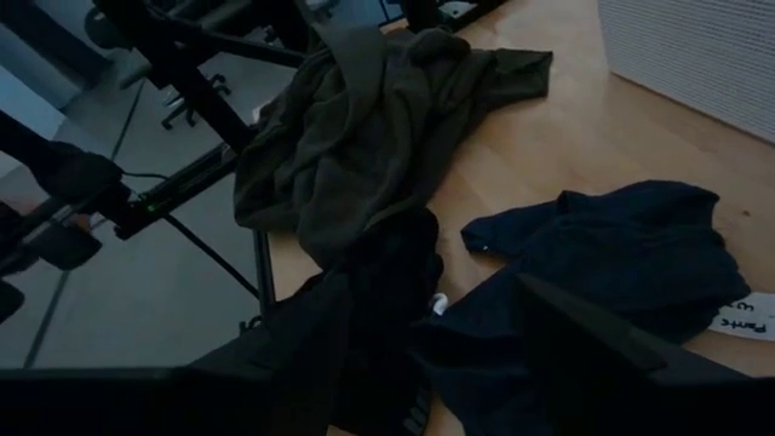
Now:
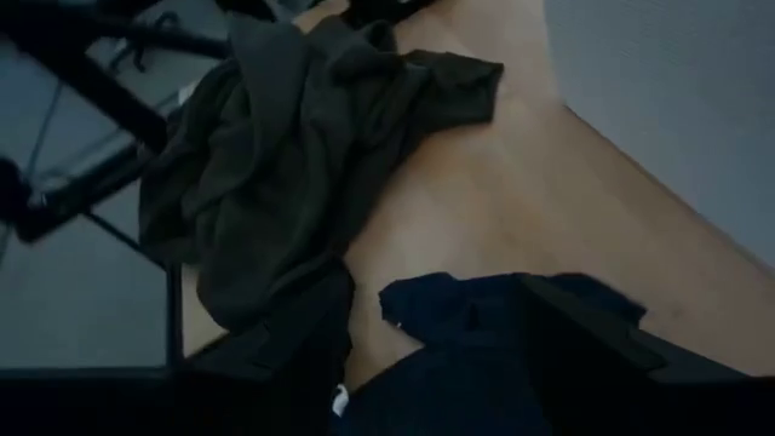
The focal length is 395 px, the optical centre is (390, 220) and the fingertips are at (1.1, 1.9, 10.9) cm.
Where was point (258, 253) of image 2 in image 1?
[350, 201]
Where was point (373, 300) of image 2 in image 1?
[455, 238]
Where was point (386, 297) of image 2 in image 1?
[468, 232]
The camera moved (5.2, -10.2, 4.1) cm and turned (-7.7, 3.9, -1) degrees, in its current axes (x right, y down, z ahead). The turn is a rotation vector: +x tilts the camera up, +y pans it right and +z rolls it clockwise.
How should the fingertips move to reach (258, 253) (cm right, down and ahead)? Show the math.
In image 1: (350, 201)
Lens distortion: small
With the camera's turn undone = (350, 201) rotated by (7.7, -3.9, 1) degrees = (323, 146)
Disparity in y = 146 − 253 = -107 px
Pixels from centre = 146 − 220 = -74 px
Depth = (focal length × move down − pixels from centre × move ahead) / disparity = (395 × (-10.2) − (-74) × 4.1) / (-107) = (-4029 − (-303.4)) / (-107) = -3725.6 / (-107) = 34.8 cm
Right of the camera = (x − centre x) × depth / focal length = (258 − 390) × 34.8 / 395 = -11.6 cm
Down from the camera = (y − centre y) × depth / focal length = (253 − 220) × 34.8 / 395 = 2.9 cm
From the fingertips = (right, down, depth) − fingertips = (-11.6, 2.9, 34.8) − (1.1, 1.9, 10.9) = (-12.7, 1.0, 23.9) cm
Would the fingertips close on that exact spot? no
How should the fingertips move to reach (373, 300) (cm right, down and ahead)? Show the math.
In image 1: (455, 238)
Lens distortion: small
With the camera's turn undone = (455, 238) rotated by (7.7, -3.9, 1) degrees = (428, 186)
Disparity in y = 186 − 300 = -114 px
Pixels from centre = 186 − 220 = -34 px
Depth = (focal length × move down − pixels from centre × move ahead) / disparity = (395 × (-10.2) − (-34) × 4.1) / (-114) = (-4029 − (-139.4)) / (-114) = -3889.6 / (-114) = 34.1 cm
Right of the camera = (x − centre x) × depth / focal length = (373 − 390) × 34.1 / 395 = -1.5 cm
Down from the camera = (y − centre y) × depth / focal length = (300 − 220) × 34.1 / 395 = 6.9 cm
From the fingertips = (right, down, depth) − fingertips = (-1.5, 6.9, 34.1) − (1.1, 1.9, 10.9) = (-2.6, 5.0, 23.2) cm
Would the fingertips close on that exact spot? no
